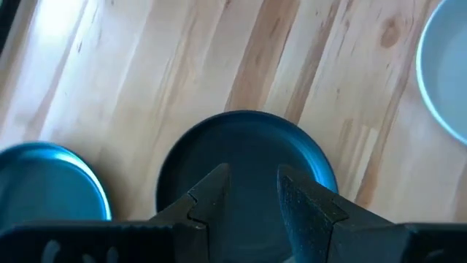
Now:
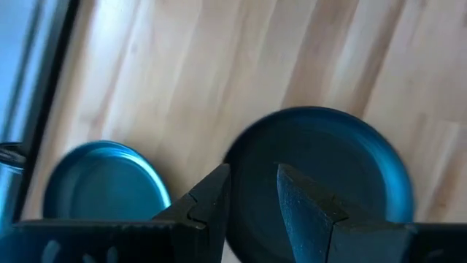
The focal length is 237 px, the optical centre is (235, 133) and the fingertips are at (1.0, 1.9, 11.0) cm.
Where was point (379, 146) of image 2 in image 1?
[311, 150]
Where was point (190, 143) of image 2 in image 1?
[133, 145]
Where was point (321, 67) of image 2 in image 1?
[261, 74]
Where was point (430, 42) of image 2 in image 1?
[354, 56]
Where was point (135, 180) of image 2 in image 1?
[74, 185]
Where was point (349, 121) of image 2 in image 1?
[283, 126]
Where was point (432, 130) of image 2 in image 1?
[357, 135]
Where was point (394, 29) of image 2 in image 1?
[325, 43]
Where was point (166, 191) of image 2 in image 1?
[105, 195]
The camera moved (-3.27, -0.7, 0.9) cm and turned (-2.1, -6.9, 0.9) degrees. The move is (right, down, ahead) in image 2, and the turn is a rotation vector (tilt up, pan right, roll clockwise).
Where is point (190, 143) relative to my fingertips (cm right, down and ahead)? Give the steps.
In image 1: (133, 145)
Lens distortion: small
With the camera's turn undone = (133, 145) rotated by (2.1, 6.9, -0.9) degrees = (166, 137)
Shift in x = 166 − 190 = -24 px
Pixels from centre = 166 − 235 = -69 px
Depth = (focal length × move right − pixels from centre × move ahead) / shift = (237 × (-3.27) − (-69) × 0.9) / (-24) = (-774.99 − (-62.1)) / (-24) = -712.89 / (-24) = 29.7 cm
Right of the camera = (x − centre x) × depth / focal length = (190 − 235) × 29.7 / 237 = -5.6 cm
Down from the camera = (y − centre y) × depth / focal length = (143 − 133) × 29.7 / 237 = 1.3 cm
From the fingertips = (right, down, depth) − fingertips = (-5.6, 1.3, 29.7) − (1.0, 1.9, 11.0) = (-6.6, -0.6, 18.7) cm
Between the fingers? no
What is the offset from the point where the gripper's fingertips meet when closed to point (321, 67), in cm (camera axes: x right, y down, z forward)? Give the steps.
In image 1: (261, 74)
Lens distortion: small
With the camera's turn undone = (261, 74) rotated by (2.1, 6.9, -0.9) degrees = (290, 63)
Shift in x = 290 − 321 = -31 px
Pixels from centre = 290 − 235 = 55 px
Depth = (focal length × move right − pixels from centre × move ahead) / shift = (237 × (-3.27) − 55 × 0.9) / (-31) = (-774.99 − 49.5) / (-31) = -824.49 / (-31) = 26.6 cm
Right of the camera = (x − centre x) × depth / focal length = (321 − 235) × 26.6 / 237 = 9.7 cm
Down from the camera = (y − centre y) × depth / focal length = (67 − 133) × 26.6 / 237 = -7.4 cm
From the fingertips = (right, down, depth) − fingertips = (9.7, -7.4, 26.6) − (1.0, 1.9, 11.0) = (8.7, -9.3, 15.6) cm
Between the fingers? no
